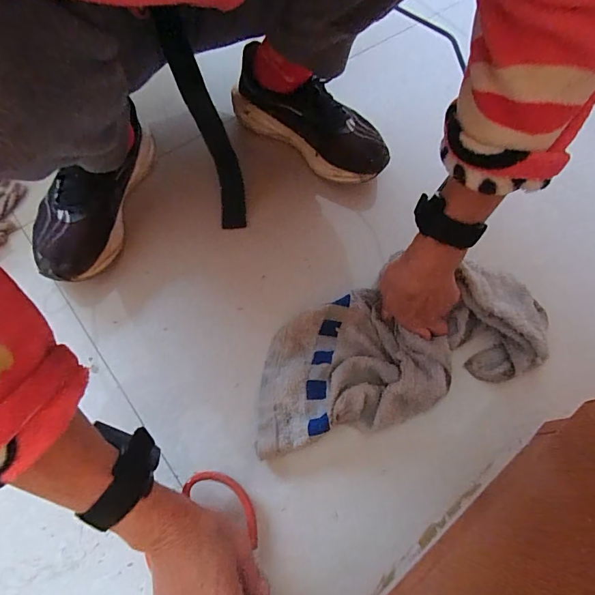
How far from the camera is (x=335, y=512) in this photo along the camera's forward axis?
40.4 centimetres

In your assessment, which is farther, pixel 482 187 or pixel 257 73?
pixel 257 73

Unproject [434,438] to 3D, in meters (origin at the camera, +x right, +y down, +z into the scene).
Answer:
(0.152, 0.156, 0.441)

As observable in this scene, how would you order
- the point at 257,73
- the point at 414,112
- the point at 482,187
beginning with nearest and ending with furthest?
1. the point at 482,187
2. the point at 257,73
3. the point at 414,112

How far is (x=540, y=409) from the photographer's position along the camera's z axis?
45.6 centimetres

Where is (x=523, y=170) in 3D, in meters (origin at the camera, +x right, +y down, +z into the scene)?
(0.165, -0.092, 0.290)

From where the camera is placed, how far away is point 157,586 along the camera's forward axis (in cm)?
31.4

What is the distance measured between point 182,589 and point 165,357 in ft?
0.753

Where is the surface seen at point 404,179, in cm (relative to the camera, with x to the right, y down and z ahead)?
(17.6, -19.4, 65.0)

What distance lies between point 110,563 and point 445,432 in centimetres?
36.4

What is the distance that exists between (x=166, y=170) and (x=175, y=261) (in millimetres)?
154

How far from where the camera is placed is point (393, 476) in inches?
16.57

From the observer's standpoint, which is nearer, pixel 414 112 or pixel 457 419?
pixel 457 419

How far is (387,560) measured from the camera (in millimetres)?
390

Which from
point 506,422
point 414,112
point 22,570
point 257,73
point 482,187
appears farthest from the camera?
point 414,112

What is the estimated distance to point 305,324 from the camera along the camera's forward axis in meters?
0.468

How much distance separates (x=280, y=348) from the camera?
462 millimetres

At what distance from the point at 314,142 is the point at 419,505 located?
0.460 meters

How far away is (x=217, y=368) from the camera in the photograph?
18.22 inches

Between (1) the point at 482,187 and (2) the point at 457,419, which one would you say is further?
(2) the point at 457,419

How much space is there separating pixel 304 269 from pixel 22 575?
0.427m

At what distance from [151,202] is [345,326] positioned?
0.319 m

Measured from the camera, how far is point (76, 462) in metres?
0.290
